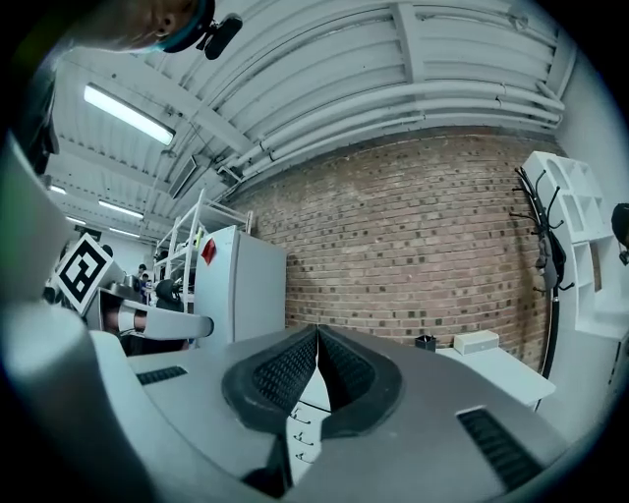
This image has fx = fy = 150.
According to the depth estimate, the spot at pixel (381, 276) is 96.7 centimetres from the camera.
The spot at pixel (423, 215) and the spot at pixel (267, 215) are 149.3 centimetres apart.
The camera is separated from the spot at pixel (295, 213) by 142.2 centimetres.
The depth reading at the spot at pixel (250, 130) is 140.6 centimetres.
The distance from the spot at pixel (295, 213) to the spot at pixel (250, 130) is 125.2 centimetres.
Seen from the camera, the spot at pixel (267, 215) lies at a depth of 160.9 centimetres.
